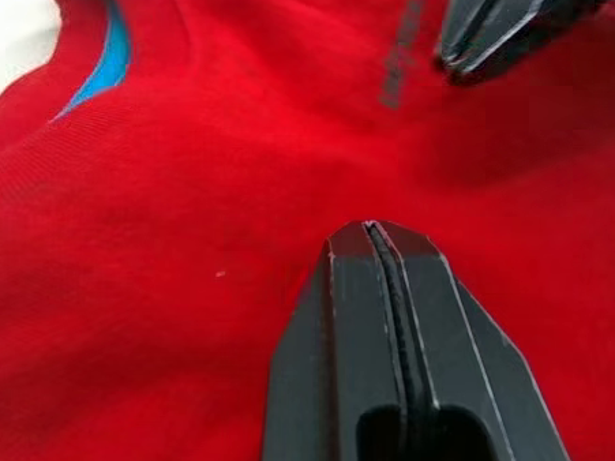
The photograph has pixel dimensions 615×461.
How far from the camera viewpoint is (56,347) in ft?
0.310

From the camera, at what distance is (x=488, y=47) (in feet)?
0.371

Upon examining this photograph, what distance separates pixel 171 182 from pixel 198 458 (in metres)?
0.052

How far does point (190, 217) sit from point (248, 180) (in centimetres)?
1.4

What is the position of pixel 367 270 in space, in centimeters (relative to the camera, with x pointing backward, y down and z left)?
(-7.2, 0.5, -0.8)

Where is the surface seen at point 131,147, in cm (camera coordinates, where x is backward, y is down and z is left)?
(-11.7, -1.8, 3.8)

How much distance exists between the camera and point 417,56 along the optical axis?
145mm

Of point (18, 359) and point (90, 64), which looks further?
point (90, 64)

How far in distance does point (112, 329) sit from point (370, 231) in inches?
1.89

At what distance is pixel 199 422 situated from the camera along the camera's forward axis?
0.090 metres

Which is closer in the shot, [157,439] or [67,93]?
[157,439]

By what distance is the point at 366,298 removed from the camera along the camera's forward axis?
6.8cm

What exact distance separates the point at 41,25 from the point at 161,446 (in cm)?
14.7

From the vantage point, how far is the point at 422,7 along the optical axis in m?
0.156

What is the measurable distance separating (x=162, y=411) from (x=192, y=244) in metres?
0.030

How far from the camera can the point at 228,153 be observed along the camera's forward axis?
0.380 ft

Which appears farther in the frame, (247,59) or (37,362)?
(247,59)

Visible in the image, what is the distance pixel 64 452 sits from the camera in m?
0.089

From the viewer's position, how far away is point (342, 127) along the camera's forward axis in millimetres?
130

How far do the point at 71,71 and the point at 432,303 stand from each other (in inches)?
5.02

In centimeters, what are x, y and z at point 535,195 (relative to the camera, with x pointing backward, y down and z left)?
(-12.0, -0.8, -5.1)
